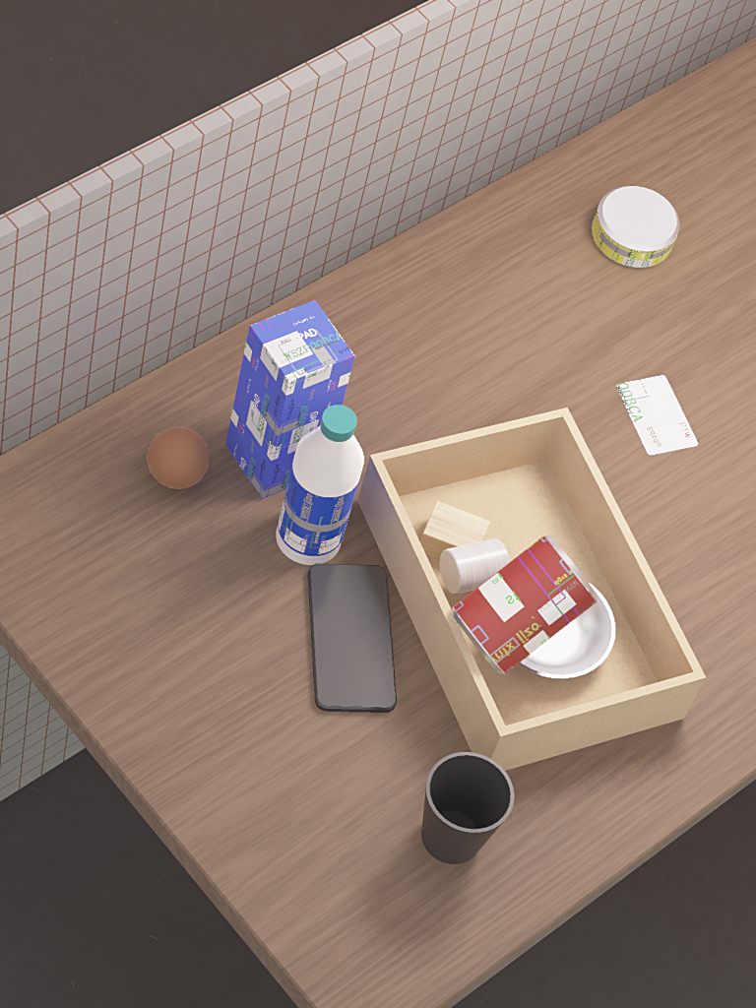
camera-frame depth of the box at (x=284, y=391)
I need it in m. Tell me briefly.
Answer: Roughly 2.20 meters.
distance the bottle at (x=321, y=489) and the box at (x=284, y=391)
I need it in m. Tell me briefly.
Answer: Straight line: 0.09 meters.
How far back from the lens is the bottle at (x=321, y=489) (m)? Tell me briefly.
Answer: About 2.21 meters.
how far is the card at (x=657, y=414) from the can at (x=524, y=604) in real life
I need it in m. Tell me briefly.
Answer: ~0.37 meters
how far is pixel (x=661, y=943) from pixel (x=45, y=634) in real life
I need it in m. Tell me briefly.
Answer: 1.22 meters or so.
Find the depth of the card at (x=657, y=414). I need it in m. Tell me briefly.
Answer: Roughly 2.47 meters.
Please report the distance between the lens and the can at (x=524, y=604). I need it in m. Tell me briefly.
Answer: Estimated at 2.17 meters.
